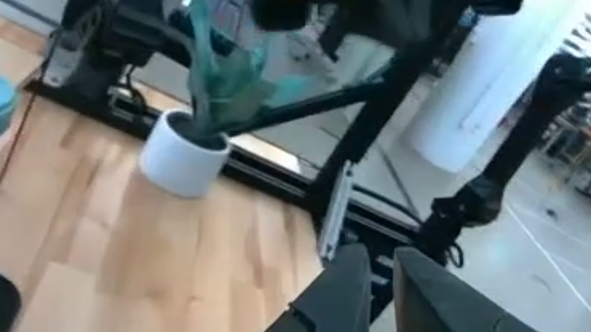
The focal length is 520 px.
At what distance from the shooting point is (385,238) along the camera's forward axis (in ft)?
2.684

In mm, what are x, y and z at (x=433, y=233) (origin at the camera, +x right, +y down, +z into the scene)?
(219, 107, 802)

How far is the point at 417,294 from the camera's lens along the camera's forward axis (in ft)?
0.262

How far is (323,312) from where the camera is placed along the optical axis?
7.3 centimetres

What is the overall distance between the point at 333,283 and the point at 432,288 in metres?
0.016

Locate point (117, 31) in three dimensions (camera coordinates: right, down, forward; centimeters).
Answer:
(-20.5, -15.6, 61.9)

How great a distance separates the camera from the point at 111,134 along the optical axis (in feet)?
2.300

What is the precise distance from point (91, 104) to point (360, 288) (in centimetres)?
65.4

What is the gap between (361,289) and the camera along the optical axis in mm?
82

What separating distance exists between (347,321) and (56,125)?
661 millimetres

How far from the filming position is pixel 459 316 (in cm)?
7.0

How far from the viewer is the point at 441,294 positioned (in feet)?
0.257

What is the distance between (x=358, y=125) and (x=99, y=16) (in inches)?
13.98

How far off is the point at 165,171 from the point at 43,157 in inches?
5.15

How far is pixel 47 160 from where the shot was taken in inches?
23.07

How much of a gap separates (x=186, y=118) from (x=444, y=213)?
0.416 metres

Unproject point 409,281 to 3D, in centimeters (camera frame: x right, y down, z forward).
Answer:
(1.9, 1.9, 8.5)

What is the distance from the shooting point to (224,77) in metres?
0.606
